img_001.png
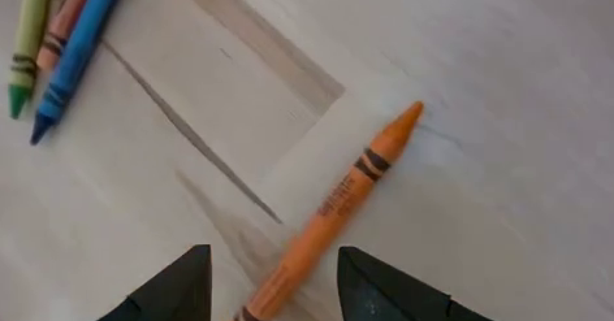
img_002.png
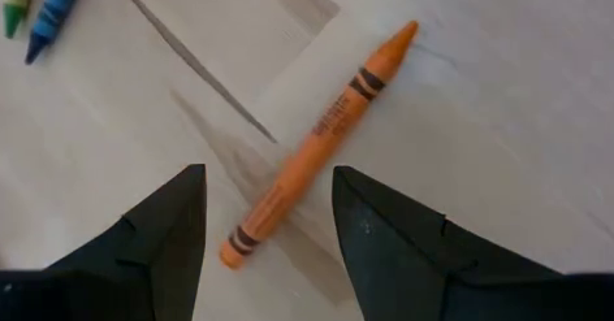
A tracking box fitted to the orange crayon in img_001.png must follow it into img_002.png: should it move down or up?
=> up
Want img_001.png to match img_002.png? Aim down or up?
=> down
